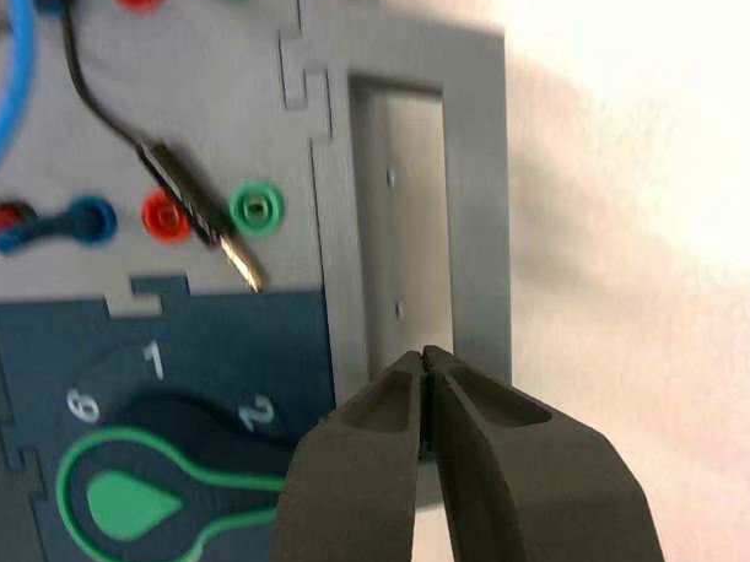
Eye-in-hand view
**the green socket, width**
1.4cm

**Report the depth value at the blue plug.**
13.7cm

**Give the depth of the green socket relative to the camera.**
13.6cm

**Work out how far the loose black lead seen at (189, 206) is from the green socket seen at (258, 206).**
1.7cm

